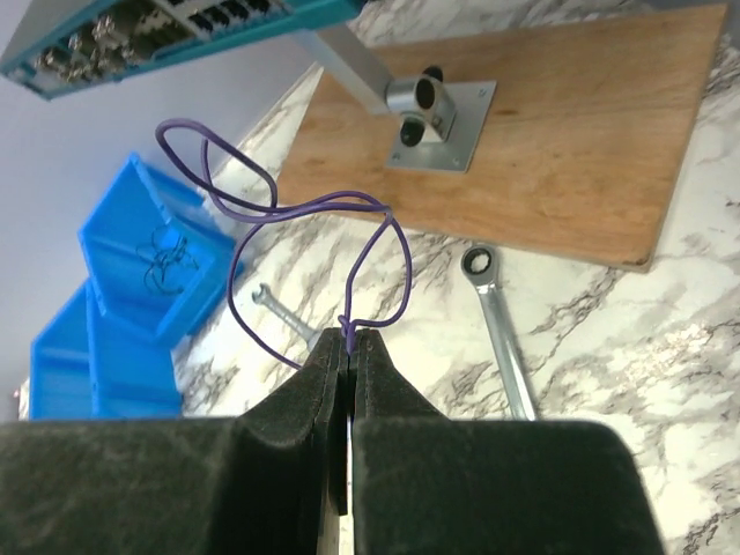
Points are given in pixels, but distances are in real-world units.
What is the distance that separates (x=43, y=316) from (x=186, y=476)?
3.189 ft

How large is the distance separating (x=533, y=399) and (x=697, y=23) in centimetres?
32.1

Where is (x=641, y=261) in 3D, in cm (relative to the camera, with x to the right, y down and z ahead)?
(19.3, -1.3, 32.5)

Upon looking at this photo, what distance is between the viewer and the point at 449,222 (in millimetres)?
427

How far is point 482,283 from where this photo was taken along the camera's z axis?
1.287 ft

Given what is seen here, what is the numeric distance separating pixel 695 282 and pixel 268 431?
0.344 metres

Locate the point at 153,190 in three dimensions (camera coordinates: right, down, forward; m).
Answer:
(-0.276, -0.113, 0.565)

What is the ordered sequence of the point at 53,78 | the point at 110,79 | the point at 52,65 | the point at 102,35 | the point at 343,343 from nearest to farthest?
the point at 343,343, the point at 102,35, the point at 110,79, the point at 52,65, the point at 53,78

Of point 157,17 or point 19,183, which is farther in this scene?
point 19,183

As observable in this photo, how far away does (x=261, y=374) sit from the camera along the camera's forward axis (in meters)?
0.519

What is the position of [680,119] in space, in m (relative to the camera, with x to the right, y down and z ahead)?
(0.232, -0.121, 0.339)

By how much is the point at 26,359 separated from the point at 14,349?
0.036m

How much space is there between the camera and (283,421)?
0.243 feet

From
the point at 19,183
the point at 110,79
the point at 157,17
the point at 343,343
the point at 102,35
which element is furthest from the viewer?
the point at 19,183

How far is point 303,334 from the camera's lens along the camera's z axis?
1.637 feet

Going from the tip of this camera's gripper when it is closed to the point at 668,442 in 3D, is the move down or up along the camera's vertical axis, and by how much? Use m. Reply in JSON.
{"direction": "down", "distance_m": 0.087}

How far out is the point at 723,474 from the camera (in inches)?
10.85

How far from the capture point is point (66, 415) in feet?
1.946

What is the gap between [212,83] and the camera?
0.631m

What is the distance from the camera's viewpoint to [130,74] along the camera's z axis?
0.845 feet

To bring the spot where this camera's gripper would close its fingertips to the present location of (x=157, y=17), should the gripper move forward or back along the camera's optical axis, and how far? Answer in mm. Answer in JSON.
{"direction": "forward", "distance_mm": 40}

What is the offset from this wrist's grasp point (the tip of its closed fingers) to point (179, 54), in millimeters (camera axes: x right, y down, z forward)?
(-86, -126, 64)

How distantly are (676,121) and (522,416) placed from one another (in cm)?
25.2

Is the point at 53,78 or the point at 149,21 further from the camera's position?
the point at 53,78

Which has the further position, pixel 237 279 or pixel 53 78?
pixel 237 279

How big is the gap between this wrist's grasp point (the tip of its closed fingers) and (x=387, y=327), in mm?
297

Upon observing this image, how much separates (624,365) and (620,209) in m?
0.118
